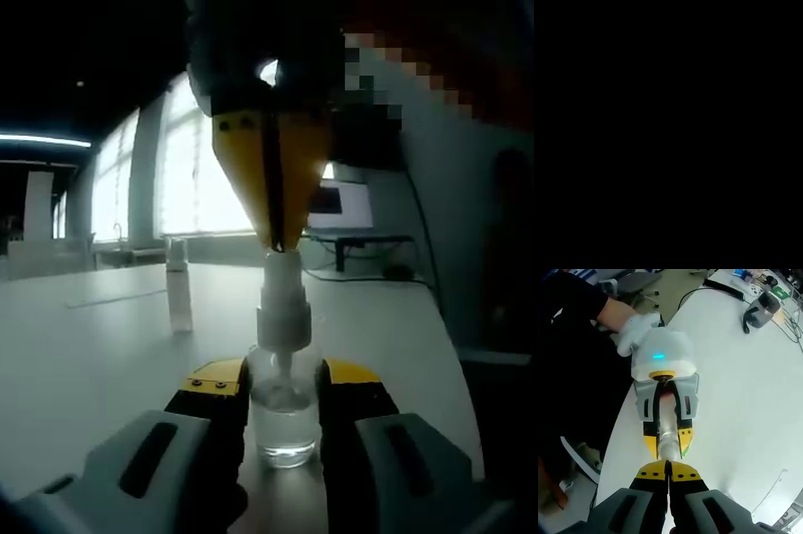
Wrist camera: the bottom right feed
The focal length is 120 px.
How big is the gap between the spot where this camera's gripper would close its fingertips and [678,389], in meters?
0.085

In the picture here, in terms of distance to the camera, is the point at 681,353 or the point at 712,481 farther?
the point at 712,481

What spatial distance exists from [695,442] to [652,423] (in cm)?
10.4

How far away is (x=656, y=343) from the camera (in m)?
0.094

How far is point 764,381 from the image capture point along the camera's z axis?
9.27 inches

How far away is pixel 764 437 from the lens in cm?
21.7

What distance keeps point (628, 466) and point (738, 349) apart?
38.3 cm

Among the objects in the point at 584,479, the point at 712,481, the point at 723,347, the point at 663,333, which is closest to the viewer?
the point at 663,333

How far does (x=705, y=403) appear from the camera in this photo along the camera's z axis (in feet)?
0.753

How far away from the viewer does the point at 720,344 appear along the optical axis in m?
0.241

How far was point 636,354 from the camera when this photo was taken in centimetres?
9.8

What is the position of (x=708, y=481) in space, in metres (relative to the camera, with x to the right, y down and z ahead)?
(0.084, 0.176, 0.206)

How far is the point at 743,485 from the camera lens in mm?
198

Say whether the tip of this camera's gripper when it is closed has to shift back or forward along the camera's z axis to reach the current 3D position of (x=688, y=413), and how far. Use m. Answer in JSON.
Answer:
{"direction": "forward", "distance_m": 0.038}

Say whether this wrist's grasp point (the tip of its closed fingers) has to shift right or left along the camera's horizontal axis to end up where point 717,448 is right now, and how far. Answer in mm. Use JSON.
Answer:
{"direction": "right", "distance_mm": 85}

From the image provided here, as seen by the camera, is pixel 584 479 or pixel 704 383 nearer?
pixel 704 383

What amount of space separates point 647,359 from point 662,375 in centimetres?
2.3

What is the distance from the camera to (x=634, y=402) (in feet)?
0.750

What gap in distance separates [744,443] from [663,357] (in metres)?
0.247

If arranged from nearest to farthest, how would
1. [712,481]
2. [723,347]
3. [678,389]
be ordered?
[678,389] < [712,481] < [723,347]

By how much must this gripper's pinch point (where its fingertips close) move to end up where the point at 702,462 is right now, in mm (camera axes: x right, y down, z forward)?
(54, 66, 87)

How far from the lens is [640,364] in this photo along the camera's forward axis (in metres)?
0.096

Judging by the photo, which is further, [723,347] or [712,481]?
[723,347]

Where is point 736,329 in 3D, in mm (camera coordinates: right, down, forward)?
(186, -206, 246)

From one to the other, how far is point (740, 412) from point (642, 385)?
0.698 feet

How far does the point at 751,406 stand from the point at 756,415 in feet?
0.094

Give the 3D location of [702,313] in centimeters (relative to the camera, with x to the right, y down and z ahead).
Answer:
(8.6, -24.5, 24.8)
